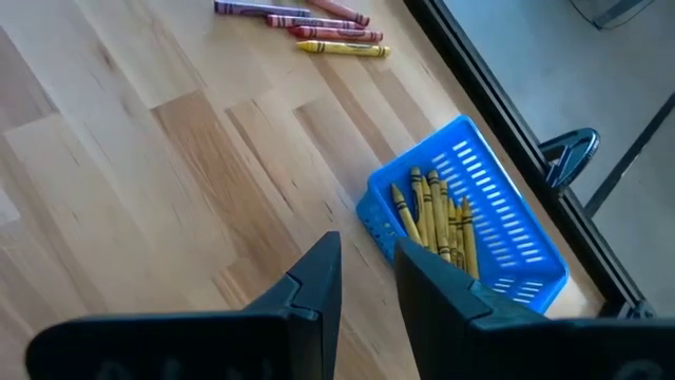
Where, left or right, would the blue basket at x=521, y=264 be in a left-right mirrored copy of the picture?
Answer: left
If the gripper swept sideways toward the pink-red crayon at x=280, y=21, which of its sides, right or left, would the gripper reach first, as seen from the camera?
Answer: right
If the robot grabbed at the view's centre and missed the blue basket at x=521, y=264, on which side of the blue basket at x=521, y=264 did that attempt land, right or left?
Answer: left
